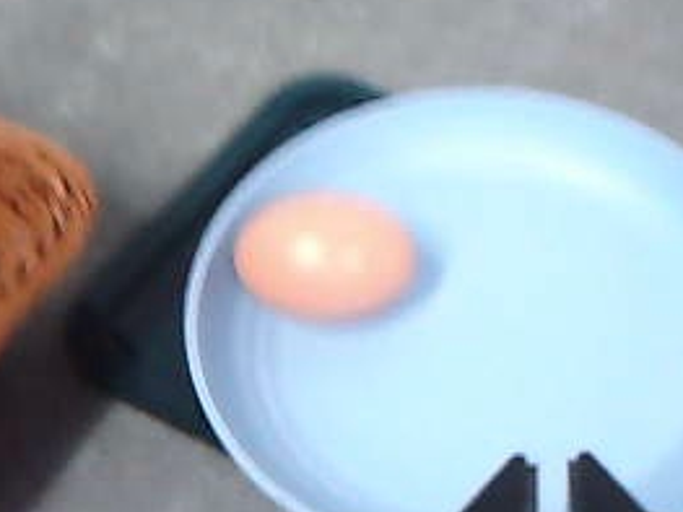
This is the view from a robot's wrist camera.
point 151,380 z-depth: 40.7 cm
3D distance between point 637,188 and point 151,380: 18.7 cm
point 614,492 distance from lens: 11.2 cm
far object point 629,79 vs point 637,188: point 629,79
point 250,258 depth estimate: 39.9 cm
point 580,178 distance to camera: 44.3 cm
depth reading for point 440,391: 39.8 cm
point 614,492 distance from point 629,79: 41.4 cm
